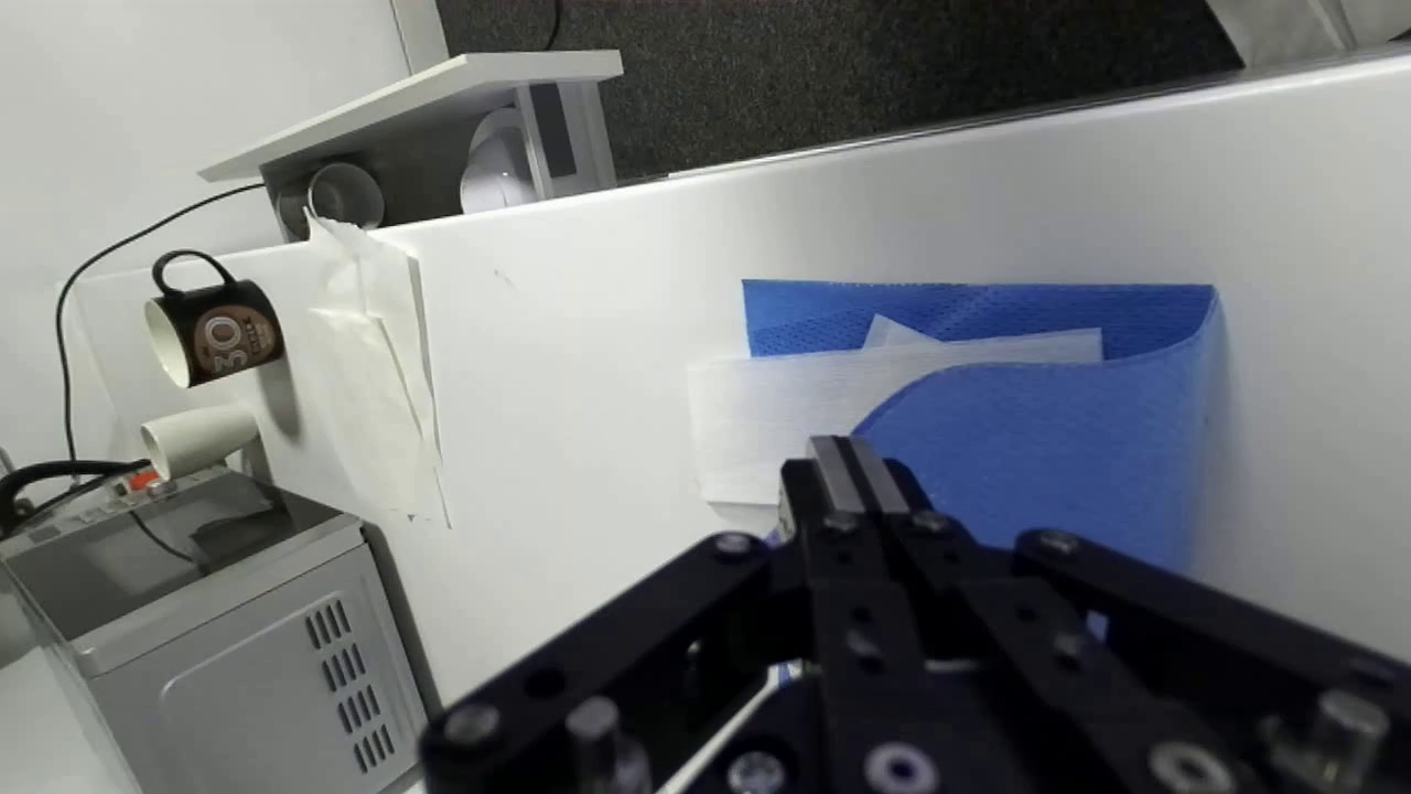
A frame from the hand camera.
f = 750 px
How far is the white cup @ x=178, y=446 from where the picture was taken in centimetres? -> The range from the camera to the white cup @ x=178, y=446 is 84.9 centimetres.
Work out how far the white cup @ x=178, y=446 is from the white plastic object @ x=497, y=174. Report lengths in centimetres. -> A string stretched from the white cup @ x=178, y=446 to the white plastic object @ x=497, y=174 would measure 49.5 centimetres.
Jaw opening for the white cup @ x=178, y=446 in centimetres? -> For the white cup @ x=178, y=446, the width is 6.8 centimetres.
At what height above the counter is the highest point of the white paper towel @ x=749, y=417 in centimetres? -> Measured up from the counter, the highest point of the white paper towel @ x=749, y=417 is at 2.2 centimetres.
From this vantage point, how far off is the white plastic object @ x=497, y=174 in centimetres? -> The range from the camera to the white plastic object @ x=497, y=174 is 71.1 centimetres.
